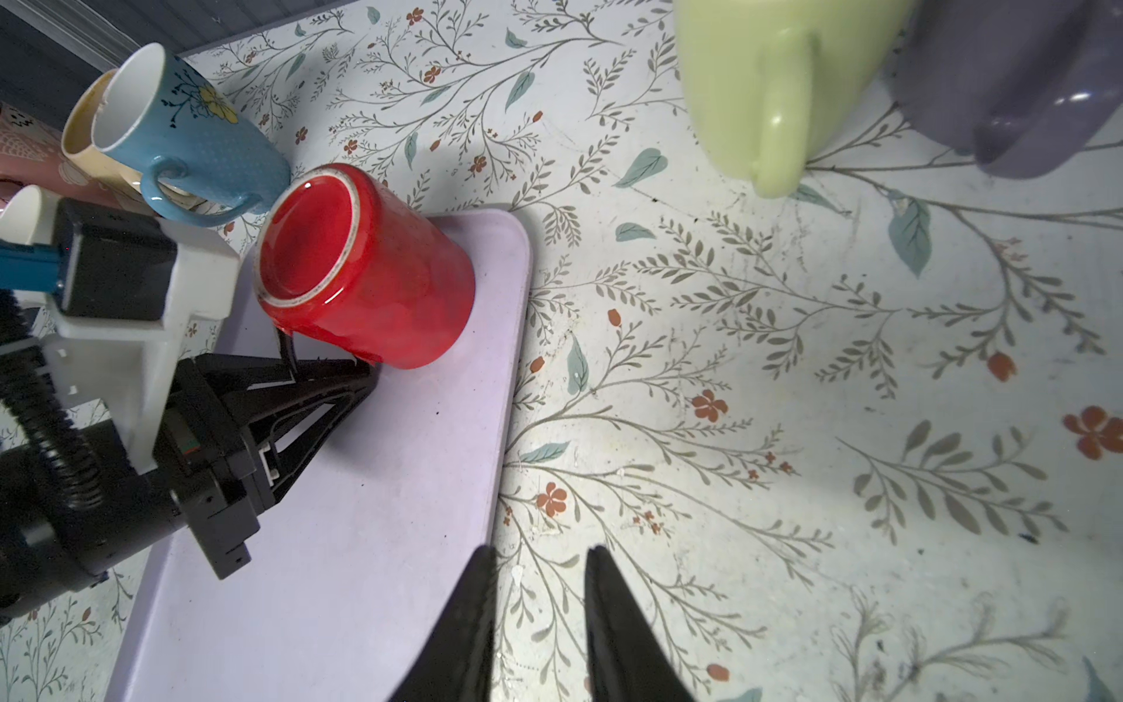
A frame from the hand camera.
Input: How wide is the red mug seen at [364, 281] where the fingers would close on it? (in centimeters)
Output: 7.6
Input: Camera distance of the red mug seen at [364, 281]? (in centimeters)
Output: 18.2
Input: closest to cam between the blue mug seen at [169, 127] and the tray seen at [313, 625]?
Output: tray
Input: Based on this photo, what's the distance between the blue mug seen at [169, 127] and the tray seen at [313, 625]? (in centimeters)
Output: 32.1
